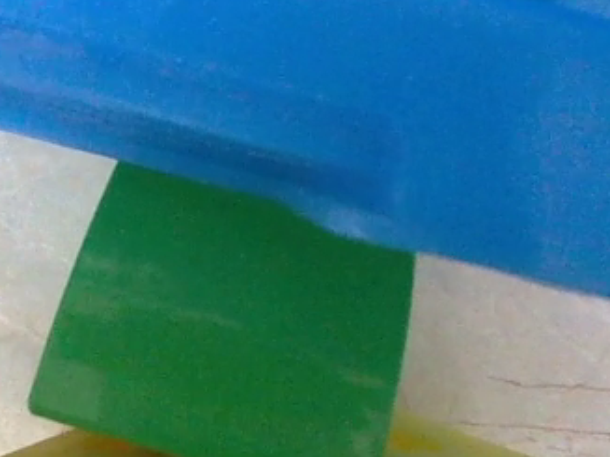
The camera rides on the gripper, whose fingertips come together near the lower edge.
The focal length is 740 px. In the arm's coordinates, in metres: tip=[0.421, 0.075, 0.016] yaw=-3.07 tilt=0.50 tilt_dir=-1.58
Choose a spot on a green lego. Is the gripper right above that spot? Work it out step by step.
Green lego: pixel (228, 334)
Going straight down, the gripper lands at: (264, 431)
Offset right in the image: about -0.005 m
Offset up in the image: about 0.018 m
Image right, in the arm's axes = (cos(yaw), sin(yaw)) = (cos(-3.07), sin(-3.07)) = (-0.997, -0.072)
Image up, in the arm's axes = (-sin(yaw), cos(yaw)) = (0.072, -0.997)
Move = offset right * image right + offset up * image up = -0.005 * (-0.997, -0.072) + 0.018 * (0.072, -0.997) = (0.006, -0.018) m
Goal = tip + move = (0.421, 0.075) + (0.006, -0.018) = (0.427, 0.057) m
Length of the move = sqrt(0.006^2 + (-0.018)^2) = 0.019 m
Lined up (within 0.02 m)? 0.019 < 0.02, so yes
